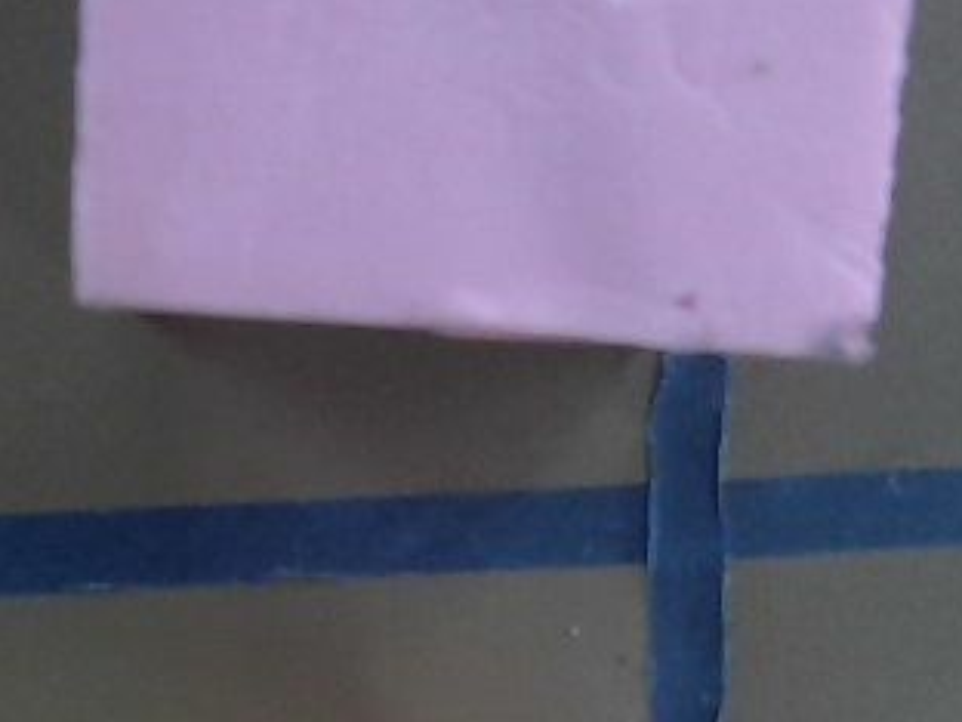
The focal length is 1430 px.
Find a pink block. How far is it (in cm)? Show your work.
Pixel: (504, 63)
Edges: (83, 40), (900, 73)
Span in pixels = sqrt((900 - 83)^2 + (73 - 40)^2) = 818 px
Actual span ≈ 6.2 cm
Distance from the camera = focal length * actual span / span in pixels = 1430 * 6.2 / 818 = 10.8 cm
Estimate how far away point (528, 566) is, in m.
0.174
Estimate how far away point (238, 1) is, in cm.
10.5
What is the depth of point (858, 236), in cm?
11.1
